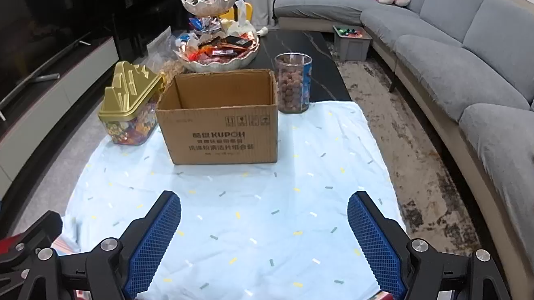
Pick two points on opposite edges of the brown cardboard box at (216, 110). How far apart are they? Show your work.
Actual span ≈ 20.5 cm
Edge pixels: (215, 73), (218, 163)
Span in pixels = √((218 - 215)² + (163 - 73)²) = 90 px
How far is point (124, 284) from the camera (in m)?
0.061
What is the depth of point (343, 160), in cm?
52.6
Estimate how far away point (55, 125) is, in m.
1.086
